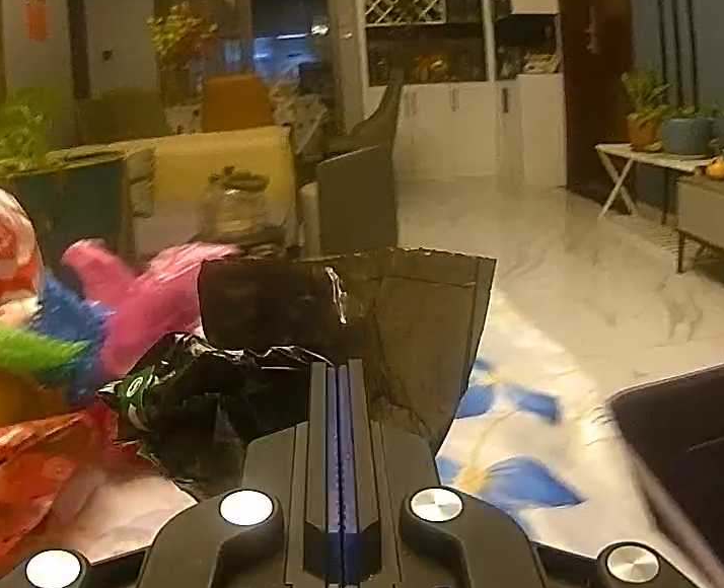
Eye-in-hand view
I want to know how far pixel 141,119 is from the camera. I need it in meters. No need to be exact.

2.9

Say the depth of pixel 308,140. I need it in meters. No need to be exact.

3.5

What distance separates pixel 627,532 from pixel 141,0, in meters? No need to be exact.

5.3

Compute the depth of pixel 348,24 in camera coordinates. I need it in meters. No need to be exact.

4.7

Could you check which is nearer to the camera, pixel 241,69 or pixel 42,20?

pixel 42,20

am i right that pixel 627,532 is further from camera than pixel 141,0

no

